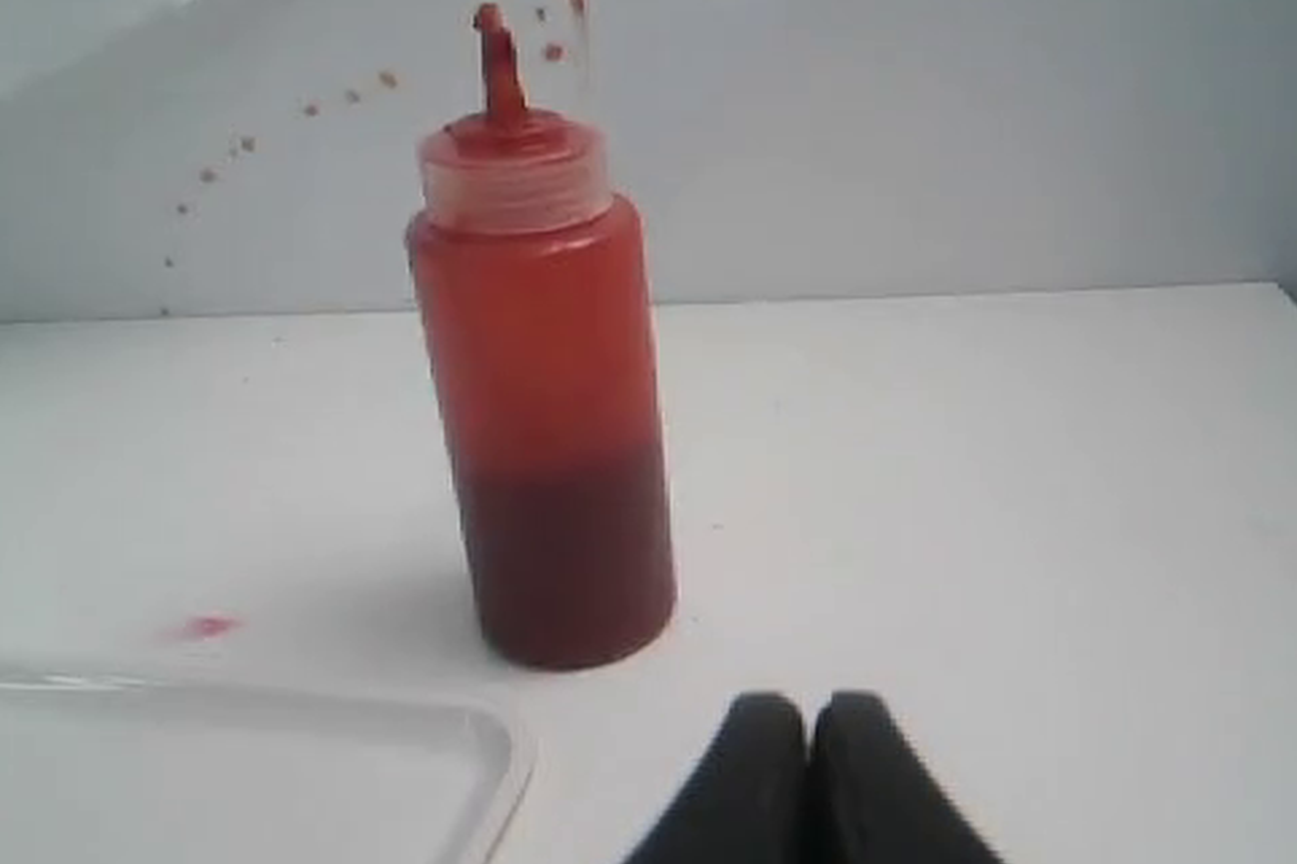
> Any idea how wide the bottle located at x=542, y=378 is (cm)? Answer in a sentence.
The bottle located at x=542, y=378 has a width of 6.8 cm.
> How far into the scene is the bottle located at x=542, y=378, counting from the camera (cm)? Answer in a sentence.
From where the picture was taken, the bottle located at x=542, y=378 is about 40.0 cm away.
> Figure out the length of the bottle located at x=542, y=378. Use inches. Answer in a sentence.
The actual length of the bottle located at x=542, y=378 is close to 8.3 in.
